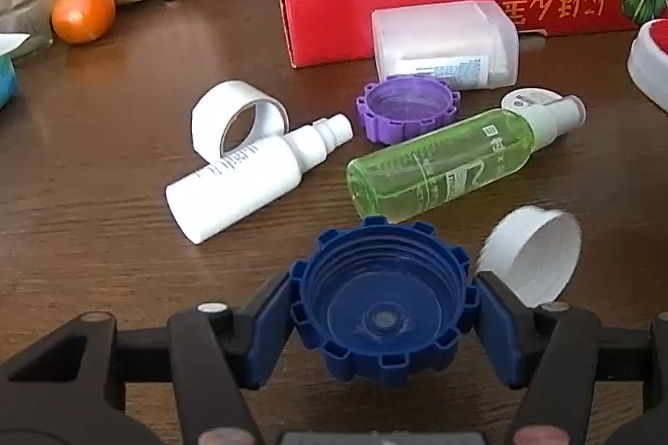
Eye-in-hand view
Relative to the white cap at (534, 245), the purple cap at (398, 109) in camera depth is farther.
Sliding the green bottle over to the purple cap at (398, 109) would move it in the image in this vertical direction: up.
Carrying the purple cap at (398, 109) to the white cap at (534, 245) means a horizontal move to the right in the frame.
